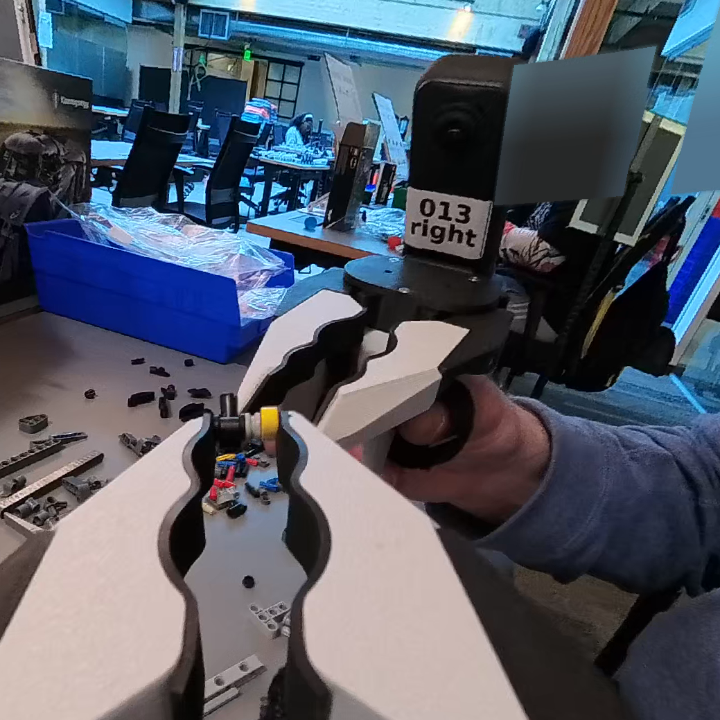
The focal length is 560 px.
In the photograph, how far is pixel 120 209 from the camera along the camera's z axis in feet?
2.572

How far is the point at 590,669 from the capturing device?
71 mm

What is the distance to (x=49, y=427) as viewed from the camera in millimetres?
433

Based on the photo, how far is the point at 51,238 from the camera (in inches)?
25.17

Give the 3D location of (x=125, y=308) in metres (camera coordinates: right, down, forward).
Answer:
(-0.284, -0.059, 0.654)

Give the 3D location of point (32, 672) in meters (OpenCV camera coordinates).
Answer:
(-0.040, 0.038, 0.056)

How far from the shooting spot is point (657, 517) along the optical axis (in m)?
0.370

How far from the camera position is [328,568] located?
82 mm

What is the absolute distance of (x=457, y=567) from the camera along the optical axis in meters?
0.086

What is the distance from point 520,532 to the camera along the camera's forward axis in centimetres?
33.9

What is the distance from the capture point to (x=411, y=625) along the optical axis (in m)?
0.074
